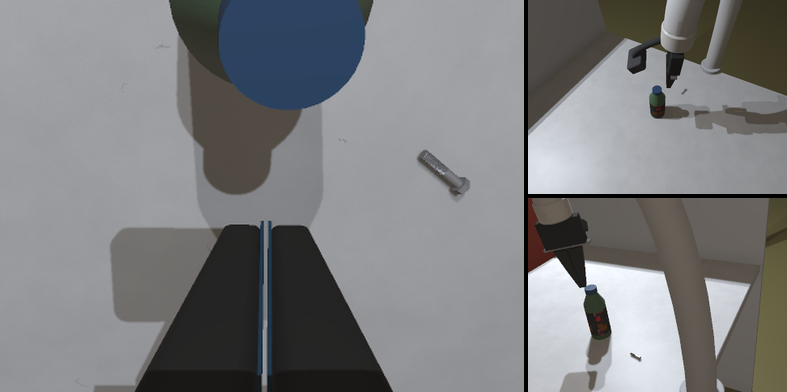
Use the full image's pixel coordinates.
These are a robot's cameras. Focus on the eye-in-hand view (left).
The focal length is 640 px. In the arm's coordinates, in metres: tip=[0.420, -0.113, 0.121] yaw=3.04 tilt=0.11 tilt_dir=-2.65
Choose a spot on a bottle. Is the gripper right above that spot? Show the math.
Bottle: at (275, 26)
Spot straight below the gripper: (232, 21)
Gap right in the picture ≈ 0.003 m
Gap up in the picture ≈ 0.038 m
Picture right, in the arm's axes = (cos(yaw), sin(yaw)) = (cos(3.04), sin(3.04)) = (-0.995, 0.101)
Picture up, in the arm's axes = (-sin(yaw), cos(yaw)) = (-0.101, -0.995)
Move = gap right × picture right + gap up × picture up = 0.003 × (-0.995, 0.101) + 0.038 × (-0.101, -0.995) = (-0.007, -0.038) m
Goal = tip + move = (0.420, -0.113) + (-0.007, -0.038) = (0.413, -0.151) m
Distance to move = √((-0.007)² + (-0.038)²) = 0.039 m
Lined up (within 0.02 m)? 0.039 ≥ 0.02, so no
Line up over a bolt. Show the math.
Bolt: at (446, 172)
Spot straight below the gripper: (232, 21)
Gap right in the picture ≈ 0.101 m
Gap up in the picture ≈ -0.073 m
Picture right, in the arm's axes = (cos(yaw), sin(yaw)) = (cos(3.04), sin(3.04)) = (-0.995, 0.101)
Picture up, in the arm's axes = (-sin(yaw), cos(yaw)) = (-0.101, -0.995)
Move = gap right × picture right + gap up × picture up = 0.101 × (-0.995, 0.101) + (-0.073) × (-0.101, -0.995) = (-0.093, 0.083) m
Goal = tip + move = (0.420, -0.113) + (-0.093, 0.083) = (0.327, -0.030) m
Distance to move = √((-0.093)² + 0.083²) = 0.125 m
Lined up before moving (within 0.02 m)? 0.125 ≥ 0.02, so no
